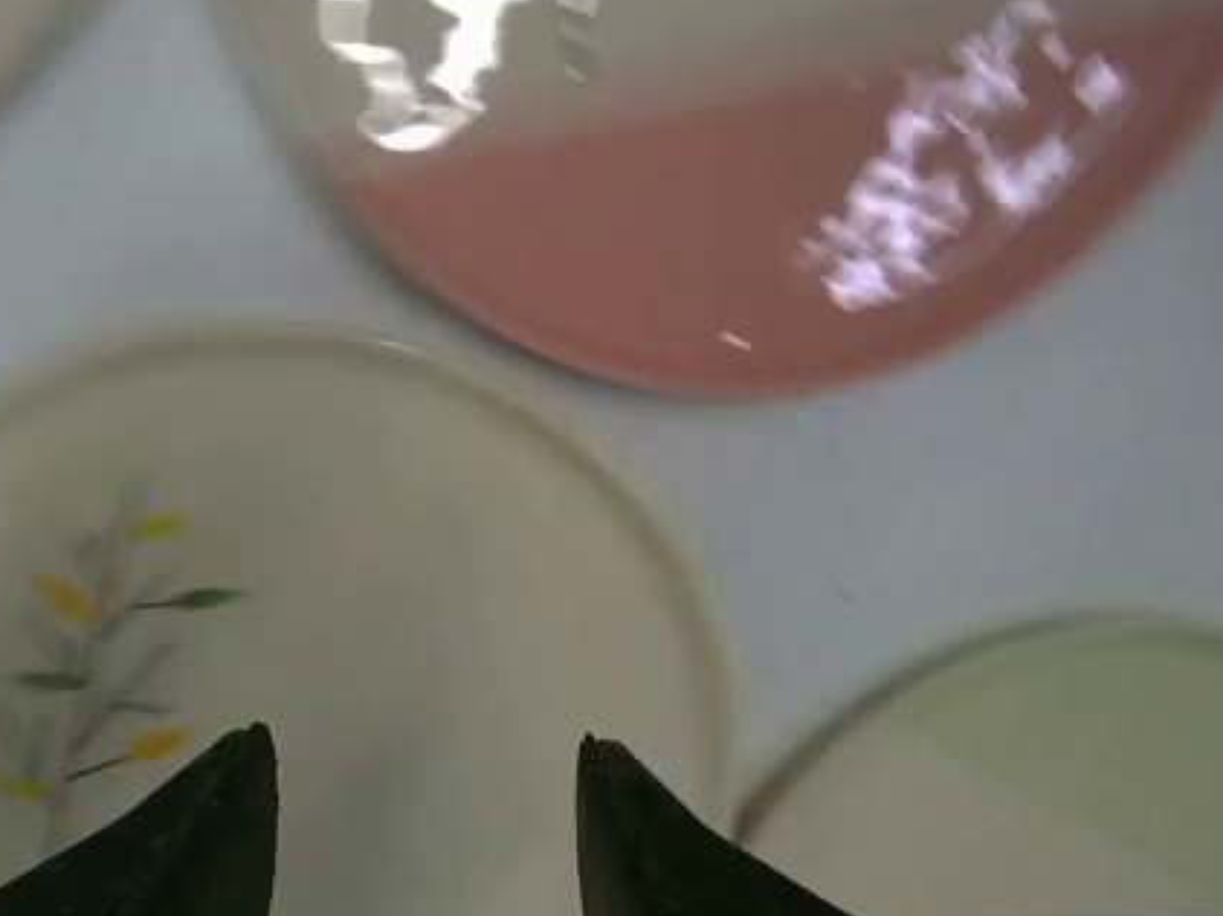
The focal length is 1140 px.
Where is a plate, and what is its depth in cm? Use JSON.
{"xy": [708, 157], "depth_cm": 22.9}
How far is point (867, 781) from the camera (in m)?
0.28
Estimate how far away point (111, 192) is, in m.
0.22
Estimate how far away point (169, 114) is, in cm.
21.7
